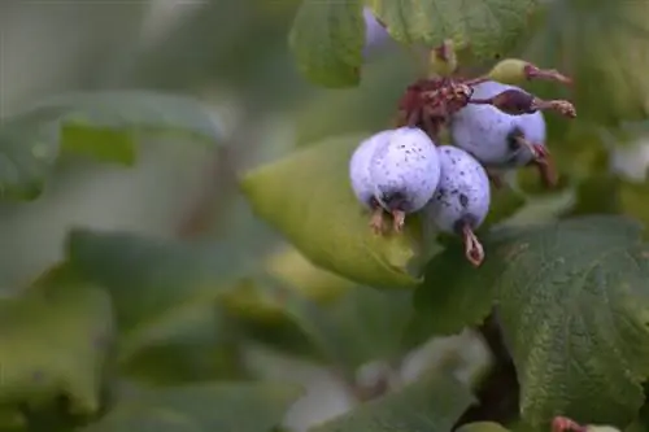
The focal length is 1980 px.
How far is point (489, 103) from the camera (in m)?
0.23
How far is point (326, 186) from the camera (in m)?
0.25
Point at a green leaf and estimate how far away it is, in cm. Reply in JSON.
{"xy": [332, 217], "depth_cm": 24.2}
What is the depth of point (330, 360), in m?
0.30
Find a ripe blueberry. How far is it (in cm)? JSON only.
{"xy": [461, 199], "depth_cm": 22.6}
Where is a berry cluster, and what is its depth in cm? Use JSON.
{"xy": [461, 164], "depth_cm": 22.7}
